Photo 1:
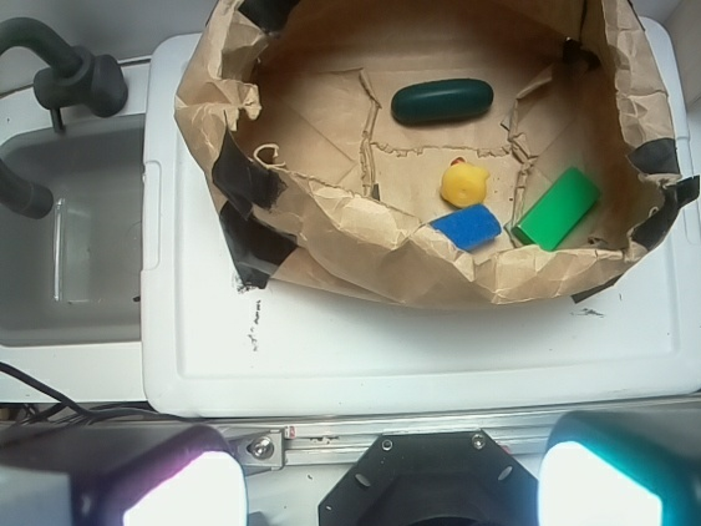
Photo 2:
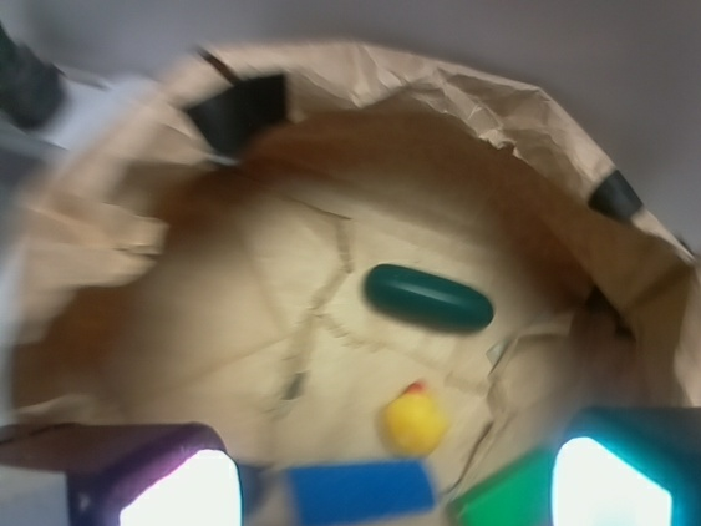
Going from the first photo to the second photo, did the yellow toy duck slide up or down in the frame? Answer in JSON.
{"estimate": "down"}
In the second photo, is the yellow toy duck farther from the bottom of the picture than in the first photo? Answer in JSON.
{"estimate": "no"}
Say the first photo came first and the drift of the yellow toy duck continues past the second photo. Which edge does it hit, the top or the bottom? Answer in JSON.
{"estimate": "the bottom"}
